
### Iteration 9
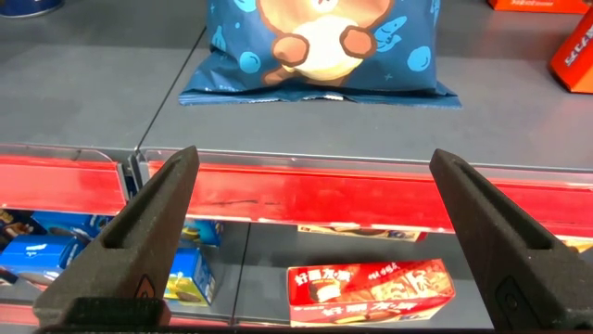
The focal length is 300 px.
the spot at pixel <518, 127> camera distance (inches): 8.5
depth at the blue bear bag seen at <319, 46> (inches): 7.9

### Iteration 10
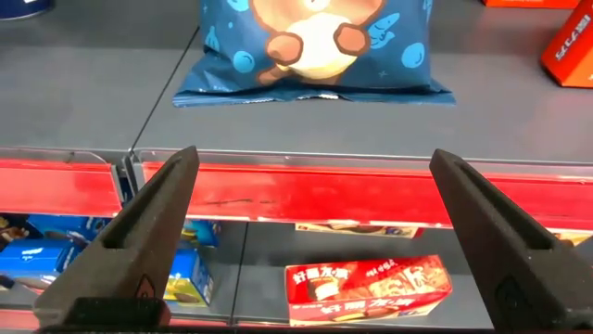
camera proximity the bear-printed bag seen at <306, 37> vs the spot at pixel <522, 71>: bear-printed bag seen at <306, 37>
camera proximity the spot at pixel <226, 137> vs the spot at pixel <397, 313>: spot at pixel <226, 137>
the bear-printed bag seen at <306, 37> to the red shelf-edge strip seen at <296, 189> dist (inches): 3.9
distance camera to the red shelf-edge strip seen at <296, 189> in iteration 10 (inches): 7.9
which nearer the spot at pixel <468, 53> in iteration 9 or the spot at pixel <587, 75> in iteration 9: spot at pixel <587, 75> in iteration 9
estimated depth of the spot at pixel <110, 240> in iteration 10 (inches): 3.0
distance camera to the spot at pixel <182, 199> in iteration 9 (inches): 4.1
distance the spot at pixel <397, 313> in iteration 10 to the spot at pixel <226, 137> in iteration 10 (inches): 16.7
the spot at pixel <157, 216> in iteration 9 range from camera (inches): 3.4
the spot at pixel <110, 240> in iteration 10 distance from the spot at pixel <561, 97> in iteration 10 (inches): 12.2
